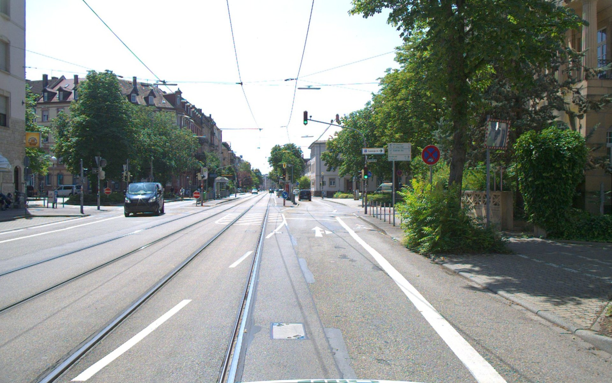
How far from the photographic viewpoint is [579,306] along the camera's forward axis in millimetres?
7108

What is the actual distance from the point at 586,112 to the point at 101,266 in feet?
62.4

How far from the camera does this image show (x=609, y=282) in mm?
8781

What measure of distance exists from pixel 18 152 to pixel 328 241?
28717 mm

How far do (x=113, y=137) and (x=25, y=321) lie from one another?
53529 mm

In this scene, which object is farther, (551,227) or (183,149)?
(183,149)

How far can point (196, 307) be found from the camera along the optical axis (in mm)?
6608

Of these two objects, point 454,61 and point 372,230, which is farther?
point 372,230

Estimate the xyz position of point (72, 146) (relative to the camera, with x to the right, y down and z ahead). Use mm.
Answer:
(-25286, -4234, 54548)

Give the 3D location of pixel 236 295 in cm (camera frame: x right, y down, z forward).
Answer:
(-108, 146, 740)

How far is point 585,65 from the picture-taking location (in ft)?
68.7

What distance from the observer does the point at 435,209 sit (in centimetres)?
1418

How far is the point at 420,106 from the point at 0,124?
2927cm

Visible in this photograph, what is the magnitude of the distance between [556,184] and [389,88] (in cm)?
2796

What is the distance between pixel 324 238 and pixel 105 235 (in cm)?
758

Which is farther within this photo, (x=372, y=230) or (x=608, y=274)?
(x=372, y=230)

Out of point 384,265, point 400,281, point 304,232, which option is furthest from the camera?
point 304,232

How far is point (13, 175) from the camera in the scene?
3482cm

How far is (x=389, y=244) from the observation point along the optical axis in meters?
15.8

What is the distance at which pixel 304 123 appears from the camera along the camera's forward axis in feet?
112

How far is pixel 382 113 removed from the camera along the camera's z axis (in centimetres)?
4378

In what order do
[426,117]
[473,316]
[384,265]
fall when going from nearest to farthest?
[473,316] → [384,265] → [426,117]

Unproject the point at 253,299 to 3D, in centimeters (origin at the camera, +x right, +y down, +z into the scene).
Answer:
(-81, 148, 721)
